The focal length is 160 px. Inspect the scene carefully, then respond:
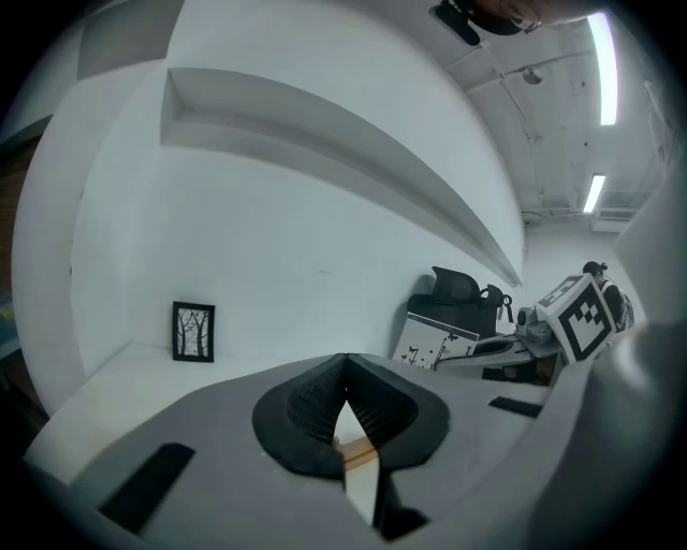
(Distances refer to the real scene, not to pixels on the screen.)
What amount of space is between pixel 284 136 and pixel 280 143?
29 mm

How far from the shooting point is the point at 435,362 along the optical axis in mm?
165

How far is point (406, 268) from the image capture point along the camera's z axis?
26.59 inches

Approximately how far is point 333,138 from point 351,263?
1.398 ft

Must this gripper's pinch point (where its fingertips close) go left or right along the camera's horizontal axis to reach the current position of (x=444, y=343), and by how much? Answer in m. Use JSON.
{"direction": "right", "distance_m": 0.108}

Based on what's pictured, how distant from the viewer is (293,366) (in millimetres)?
86

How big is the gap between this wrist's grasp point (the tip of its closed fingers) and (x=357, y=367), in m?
0.019

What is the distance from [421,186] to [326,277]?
567 millimetres

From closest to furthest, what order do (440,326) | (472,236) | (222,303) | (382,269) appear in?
(440,326) → (222,303) → (382,269) → (472,236)

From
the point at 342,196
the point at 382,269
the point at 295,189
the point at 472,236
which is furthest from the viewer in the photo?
the point at 472,236

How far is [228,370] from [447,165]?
3.534ft

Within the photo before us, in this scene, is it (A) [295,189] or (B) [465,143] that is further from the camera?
(B) [465,143]

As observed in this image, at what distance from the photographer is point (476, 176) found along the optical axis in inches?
28.47

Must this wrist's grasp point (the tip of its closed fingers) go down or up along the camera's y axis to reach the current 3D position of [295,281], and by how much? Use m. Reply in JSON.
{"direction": "up", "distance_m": 0.033}

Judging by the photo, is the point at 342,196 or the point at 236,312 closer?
the point at 236,312

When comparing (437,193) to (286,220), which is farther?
(437,193)

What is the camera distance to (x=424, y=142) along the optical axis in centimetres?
46.3

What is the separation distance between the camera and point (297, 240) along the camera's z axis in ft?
1.484

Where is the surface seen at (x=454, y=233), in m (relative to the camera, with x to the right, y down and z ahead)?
(0.678, -0.260, 0.885)

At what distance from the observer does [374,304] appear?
0.604 metres

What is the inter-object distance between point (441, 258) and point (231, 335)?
38.89 inches

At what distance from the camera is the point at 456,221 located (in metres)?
0.868

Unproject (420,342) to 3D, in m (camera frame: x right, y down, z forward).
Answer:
(0.091, 0.082, 0.179)

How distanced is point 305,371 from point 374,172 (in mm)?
670

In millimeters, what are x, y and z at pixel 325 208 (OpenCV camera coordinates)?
(-63, -208, 484)

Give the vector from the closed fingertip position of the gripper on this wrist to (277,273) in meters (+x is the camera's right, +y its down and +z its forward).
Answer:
(-0.199, -0.058, 0.322)

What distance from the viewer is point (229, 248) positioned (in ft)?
1.199
